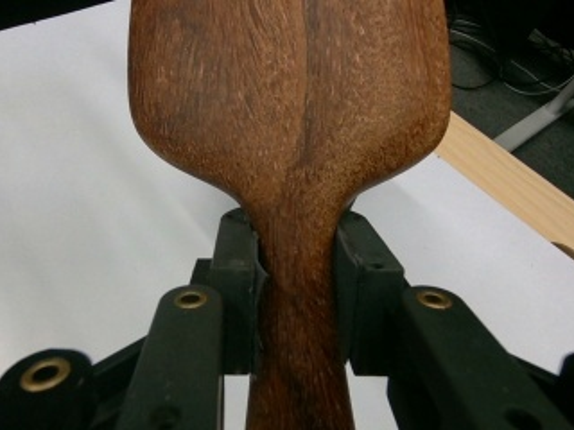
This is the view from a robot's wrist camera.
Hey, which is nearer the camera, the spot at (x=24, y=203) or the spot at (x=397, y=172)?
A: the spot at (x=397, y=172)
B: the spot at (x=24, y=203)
A
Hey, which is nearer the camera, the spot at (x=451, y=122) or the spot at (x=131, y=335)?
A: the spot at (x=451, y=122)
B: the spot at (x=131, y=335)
B
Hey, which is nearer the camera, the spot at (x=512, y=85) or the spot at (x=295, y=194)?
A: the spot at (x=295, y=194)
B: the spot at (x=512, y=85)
A
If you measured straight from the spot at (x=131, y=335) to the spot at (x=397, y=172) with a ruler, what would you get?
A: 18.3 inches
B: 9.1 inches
B
